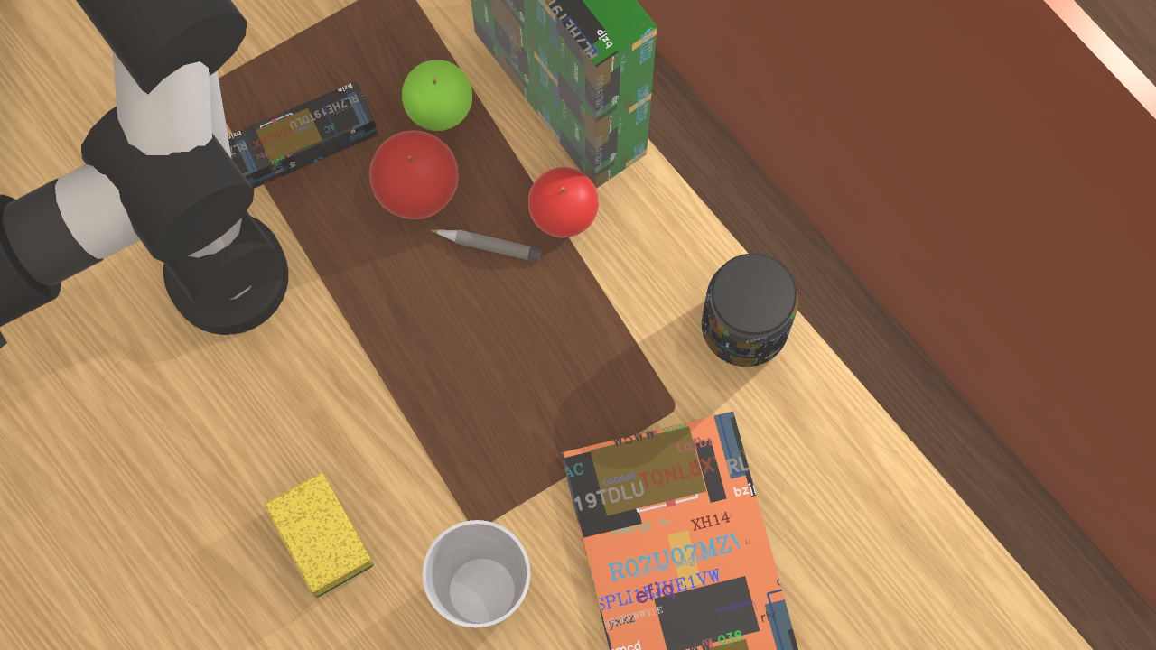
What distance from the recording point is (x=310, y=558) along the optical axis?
1.808 meters

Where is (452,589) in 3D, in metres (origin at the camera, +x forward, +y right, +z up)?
(1.832, -0.108, -0.230)

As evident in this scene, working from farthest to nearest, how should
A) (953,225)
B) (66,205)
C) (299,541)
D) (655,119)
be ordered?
(655,119) → (953,225) → (299,541) → (66,205)

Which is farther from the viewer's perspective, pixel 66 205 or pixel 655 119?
pixel 655 119

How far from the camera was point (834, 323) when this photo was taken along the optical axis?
9.042ft

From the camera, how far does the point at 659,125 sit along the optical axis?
2.830m

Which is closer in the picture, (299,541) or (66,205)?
(66,205)

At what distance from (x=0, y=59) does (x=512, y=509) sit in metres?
0.642

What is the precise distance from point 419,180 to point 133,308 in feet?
0.945

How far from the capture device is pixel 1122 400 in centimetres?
227.5

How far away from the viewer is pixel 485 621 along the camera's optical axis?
1.824 meters

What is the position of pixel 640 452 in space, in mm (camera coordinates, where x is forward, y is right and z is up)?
(1856, 55, -112)

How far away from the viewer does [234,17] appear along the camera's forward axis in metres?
1.380

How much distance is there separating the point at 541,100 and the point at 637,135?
0.314 ft

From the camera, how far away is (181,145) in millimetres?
1413

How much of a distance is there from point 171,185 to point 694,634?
2.157 ft

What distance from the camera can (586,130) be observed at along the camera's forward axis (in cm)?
181.4
